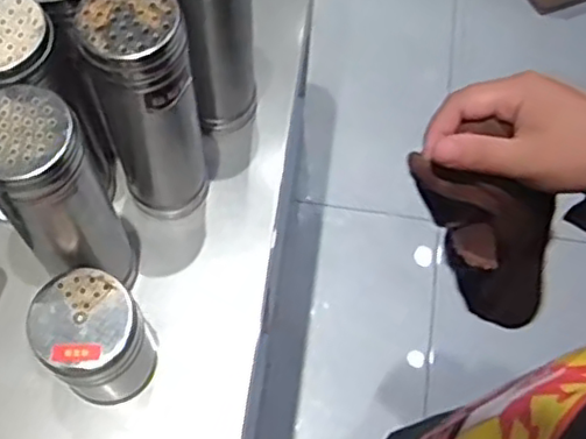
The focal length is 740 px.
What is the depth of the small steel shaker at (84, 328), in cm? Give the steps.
Edge pixels: (42, 287), (144, 389)
Real size ~ 9.8 cm
Size in the image = sqrt((144 - 42)**2 + (389 - 287)**2) = 144 px
Depth = focal length * real size / size in the image = 740 * 9.8 / 144 = 50.4 cm
